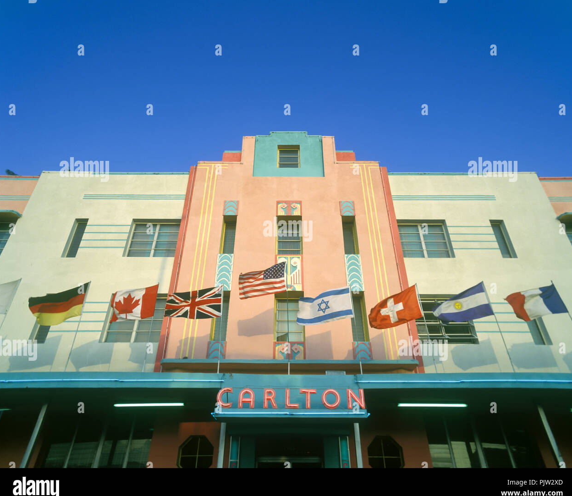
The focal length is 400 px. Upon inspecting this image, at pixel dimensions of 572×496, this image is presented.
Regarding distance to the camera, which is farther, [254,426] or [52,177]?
[52,177]

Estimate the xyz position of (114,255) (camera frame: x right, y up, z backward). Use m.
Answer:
(-6.95, -0.31, -16.42)

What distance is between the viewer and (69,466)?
12.3m

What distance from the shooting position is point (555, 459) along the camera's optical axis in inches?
418

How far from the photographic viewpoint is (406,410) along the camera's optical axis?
42.7 feet

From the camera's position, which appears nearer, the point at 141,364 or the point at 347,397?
the point at 347,397

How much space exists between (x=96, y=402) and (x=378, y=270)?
35.1 feet

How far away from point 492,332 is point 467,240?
13.6ft

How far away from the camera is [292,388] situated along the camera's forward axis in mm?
10867

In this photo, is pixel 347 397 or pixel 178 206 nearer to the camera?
pixel 347 397

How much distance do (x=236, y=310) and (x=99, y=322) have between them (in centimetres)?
496

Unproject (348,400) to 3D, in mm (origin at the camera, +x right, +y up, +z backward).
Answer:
(1656, -4073, -10725)

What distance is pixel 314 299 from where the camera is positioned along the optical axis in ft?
43.1

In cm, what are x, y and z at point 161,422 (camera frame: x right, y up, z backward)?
(-396, -556, -1282)

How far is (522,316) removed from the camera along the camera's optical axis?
13.0 meters

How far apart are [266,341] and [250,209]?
6.05 metres

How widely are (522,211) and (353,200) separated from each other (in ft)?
24.9

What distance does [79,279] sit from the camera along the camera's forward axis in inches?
619

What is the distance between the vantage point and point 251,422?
1144 cm

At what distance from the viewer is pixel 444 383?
1107 centimetres

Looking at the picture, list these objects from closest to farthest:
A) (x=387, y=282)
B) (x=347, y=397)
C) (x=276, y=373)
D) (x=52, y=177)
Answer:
(x=347, y=397) < (x=276, y=373) < (x=387, y=282) < (x=52, y=177)

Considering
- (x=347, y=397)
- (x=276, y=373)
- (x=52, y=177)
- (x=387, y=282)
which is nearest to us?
(x=347, y=397)
